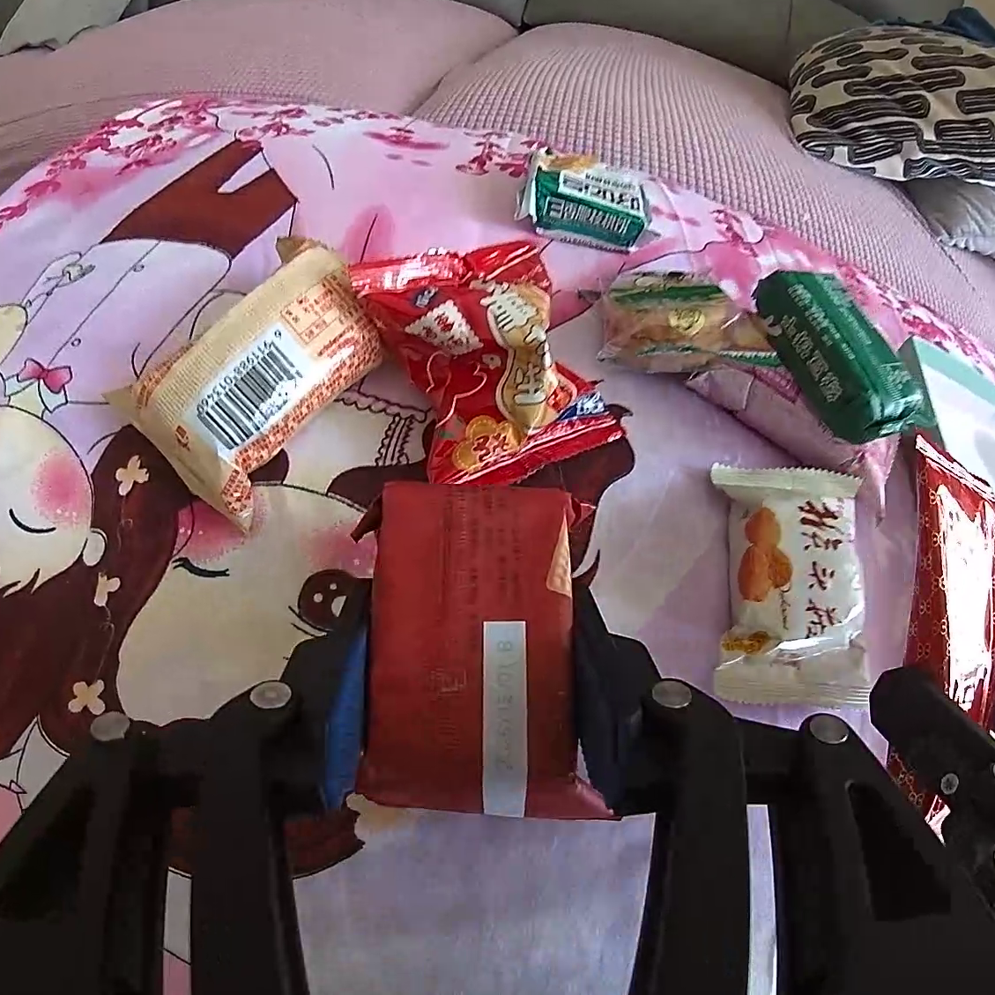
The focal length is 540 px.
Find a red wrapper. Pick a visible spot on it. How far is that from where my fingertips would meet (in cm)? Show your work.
Where the fingertips would meet: pixel (462, 597), depth ≈ 13.1 cm
Red wrapper: pixel (464, 320), depth ≈ 15.3 cm
Ahead = object depth - fingertip depth = 15.3 - 13.1 = 2.2 cm
Right of the fingertips ≈ 0.0 cm
Down from the fingertips ≈ -7.4 cm
Straight-line distance = √(ahead² + right² + down²) = √(2.2² + 0.0² + (-7.4)²) = 7.7 cm
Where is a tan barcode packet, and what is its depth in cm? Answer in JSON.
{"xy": [228, 400], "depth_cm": 14.2}
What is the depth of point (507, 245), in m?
0.181
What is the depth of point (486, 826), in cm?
11.9
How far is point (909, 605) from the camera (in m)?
0.163
